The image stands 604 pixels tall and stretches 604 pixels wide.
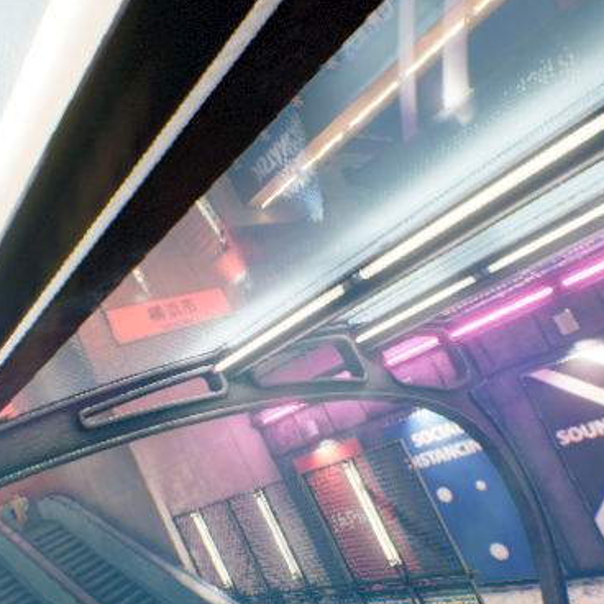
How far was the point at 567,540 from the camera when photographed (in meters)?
11.0

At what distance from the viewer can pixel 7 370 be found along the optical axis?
1661 millimetres

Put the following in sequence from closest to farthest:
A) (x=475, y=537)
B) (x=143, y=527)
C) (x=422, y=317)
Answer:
(x=422, y=317) < (x=475, y=537) < (x=143, y=527)

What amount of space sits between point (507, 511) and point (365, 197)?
110ft

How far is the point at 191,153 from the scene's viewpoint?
39.6 inches

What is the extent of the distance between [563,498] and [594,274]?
4925mm

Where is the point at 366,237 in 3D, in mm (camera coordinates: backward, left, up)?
(-40110, -4682, 4530)

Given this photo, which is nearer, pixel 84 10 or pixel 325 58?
pixel 84 10

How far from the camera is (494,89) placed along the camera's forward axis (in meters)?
31.5

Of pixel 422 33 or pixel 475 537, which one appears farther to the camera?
pixel 422 33

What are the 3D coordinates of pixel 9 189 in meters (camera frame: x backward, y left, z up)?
(-1.03, 0.57, 0.21)

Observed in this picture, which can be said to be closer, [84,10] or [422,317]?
[84,10]

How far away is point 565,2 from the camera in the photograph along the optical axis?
92.0 ft

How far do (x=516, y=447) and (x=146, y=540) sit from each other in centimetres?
967

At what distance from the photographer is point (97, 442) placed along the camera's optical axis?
16.0 ft

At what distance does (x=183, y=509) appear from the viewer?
13157mm

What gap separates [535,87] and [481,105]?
3.33m

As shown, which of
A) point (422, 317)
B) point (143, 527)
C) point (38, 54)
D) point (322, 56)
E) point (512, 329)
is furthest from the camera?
point (143, 527)

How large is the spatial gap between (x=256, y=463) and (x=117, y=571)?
4878 millimetres

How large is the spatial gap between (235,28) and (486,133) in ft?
108

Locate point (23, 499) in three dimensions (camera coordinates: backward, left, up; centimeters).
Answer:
(-1733, 980, -699)

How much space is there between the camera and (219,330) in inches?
667

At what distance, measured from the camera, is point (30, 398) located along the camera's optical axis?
52.9 ft
